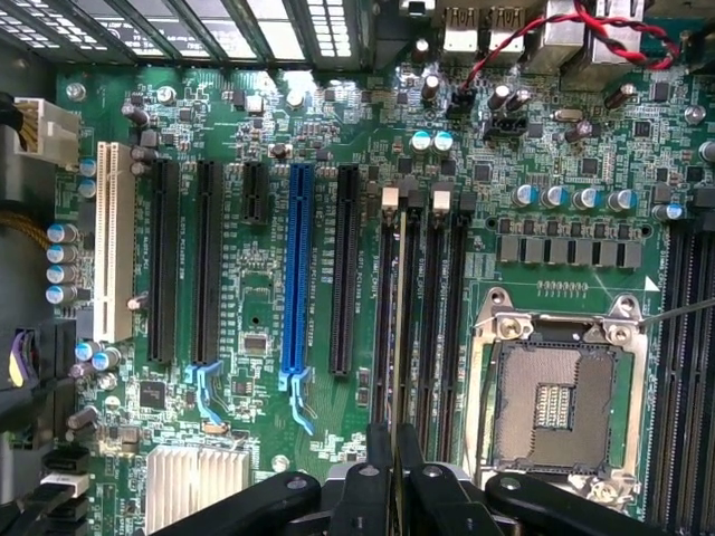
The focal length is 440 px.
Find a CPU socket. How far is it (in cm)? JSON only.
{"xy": [555, 403], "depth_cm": 19.4}
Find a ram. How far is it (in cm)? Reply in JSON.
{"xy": [401, 314], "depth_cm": 19.0}
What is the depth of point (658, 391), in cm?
19.2
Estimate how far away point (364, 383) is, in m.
0.199
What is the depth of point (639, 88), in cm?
18.7
